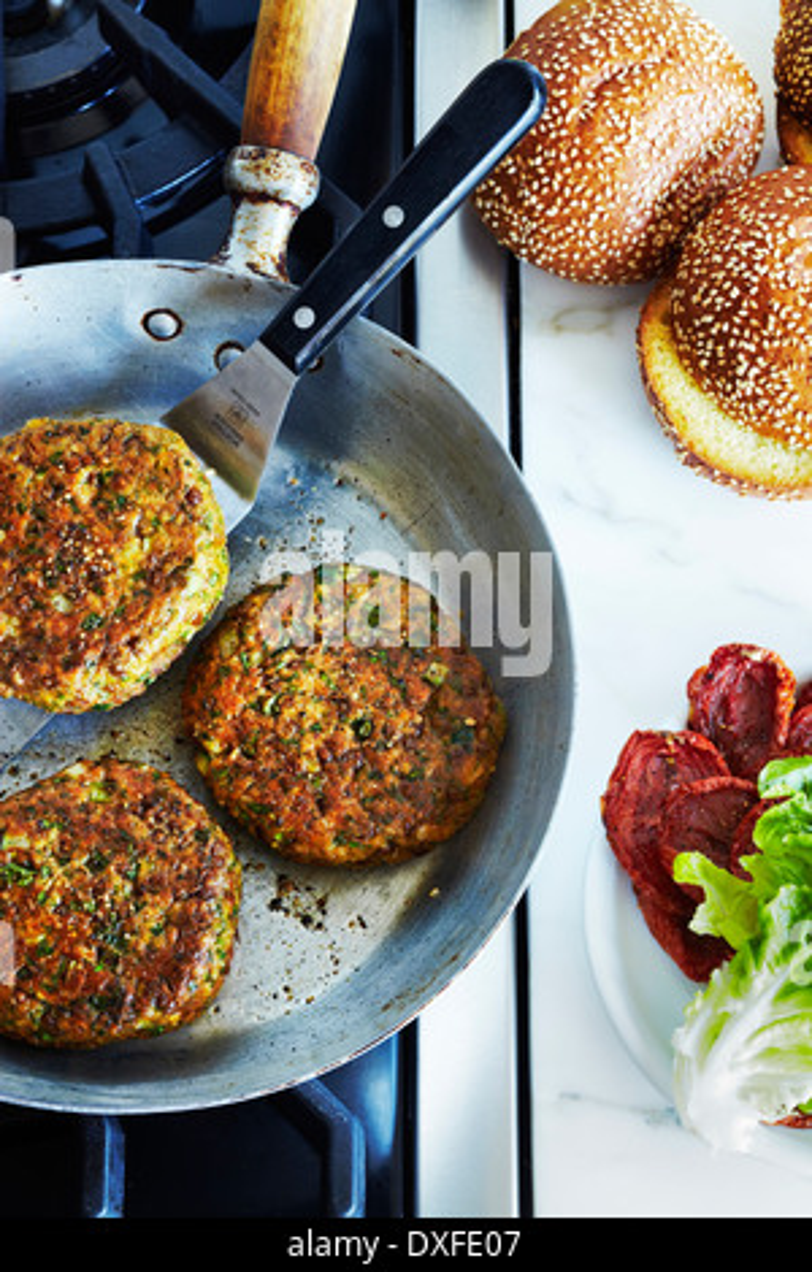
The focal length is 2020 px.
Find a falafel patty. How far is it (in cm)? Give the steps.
Position in the image: (342, 718)
Opposite edges: (207, 640), (483, 797)
Span in the image = √((483 - 207)² + (797 - 640)²) = 318 px
Actual span ≈ 9.6 cm
Depth = focal length × actual span / span in the image = 2020 × 9.6 / 318 = 61.0 cm
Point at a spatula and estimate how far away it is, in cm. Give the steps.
Position in the image: (350, 282)
Opposite edges: (204, 461), (529, 66)
Span in the image = √((529 - 204)² + (461 - 66)²) = 512 px
Actual span ≈ 15.0 cm
Depth = focal length × actual span / span in the image = 2020 × 15.0 / 512 = 59.2 cm
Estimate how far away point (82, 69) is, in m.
0.65
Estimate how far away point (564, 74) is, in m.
0.62
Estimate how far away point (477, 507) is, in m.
0.64
